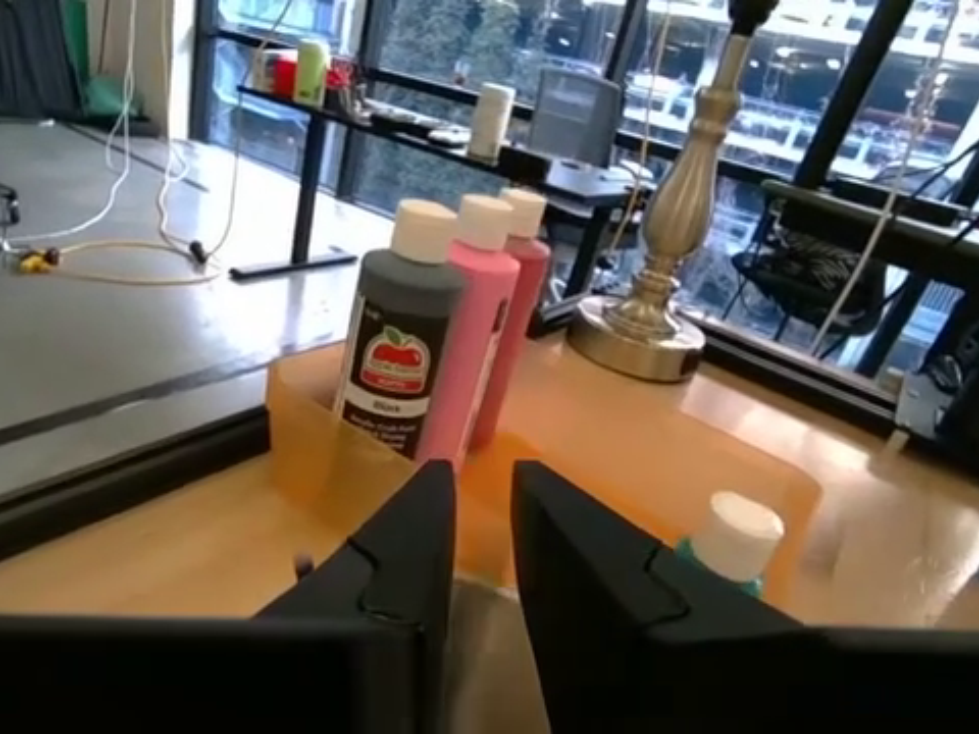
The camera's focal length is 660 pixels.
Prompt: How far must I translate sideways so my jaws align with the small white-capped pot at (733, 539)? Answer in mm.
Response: Probably 102 millimetres right.

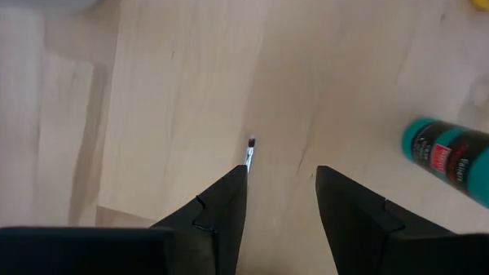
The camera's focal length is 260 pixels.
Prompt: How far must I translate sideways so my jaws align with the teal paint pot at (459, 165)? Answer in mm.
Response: Probably 92 millimetres right.

